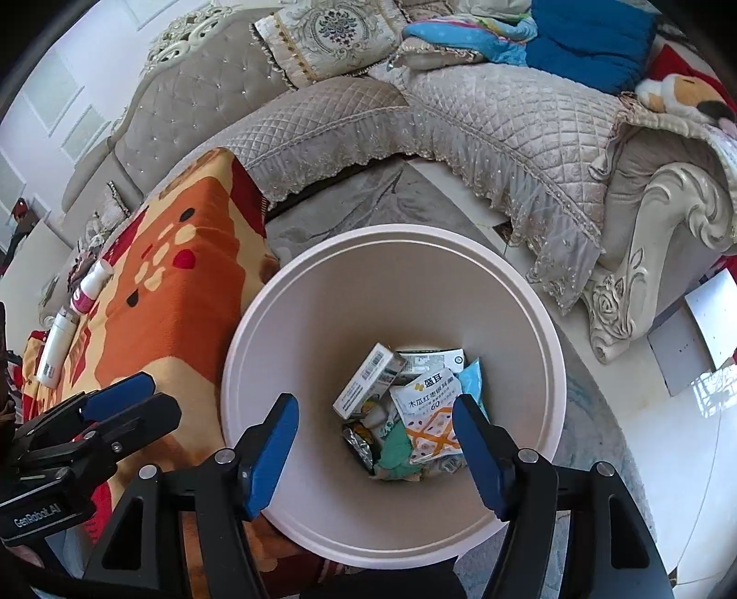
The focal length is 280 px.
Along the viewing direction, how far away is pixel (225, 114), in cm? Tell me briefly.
In camera coordinates, pixel (225, 114) has a depth of 101.9 cm.

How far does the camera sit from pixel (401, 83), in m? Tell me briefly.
From the viewpoint of this photo, pixel (401, 83) is 0.766 m away.

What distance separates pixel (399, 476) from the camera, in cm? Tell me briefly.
Along the camera's viewing axis, pixel (399, 476) is 33.2 cm out.

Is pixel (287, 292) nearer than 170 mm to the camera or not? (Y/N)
N

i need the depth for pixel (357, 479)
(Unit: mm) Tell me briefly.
In camera coordinates, pixel (357, 479) has a depth of 318 mm.

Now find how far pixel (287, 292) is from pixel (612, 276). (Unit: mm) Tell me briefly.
The distance from pixel (612, 276) to pixel (287, 292) is 527 mm.

